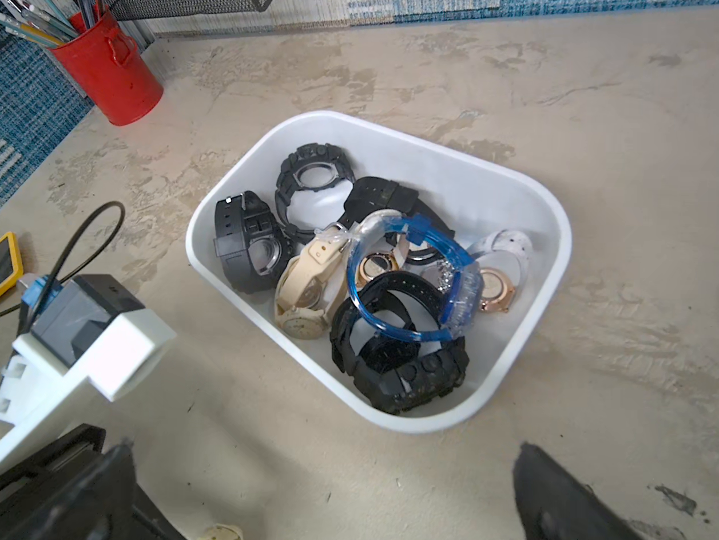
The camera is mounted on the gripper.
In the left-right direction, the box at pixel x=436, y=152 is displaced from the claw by 8 cm to the right.
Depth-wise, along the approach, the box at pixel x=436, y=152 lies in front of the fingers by 21 cm.
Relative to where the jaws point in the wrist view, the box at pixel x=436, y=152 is 3 cm up.
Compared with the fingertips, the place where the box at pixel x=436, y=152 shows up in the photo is higher.
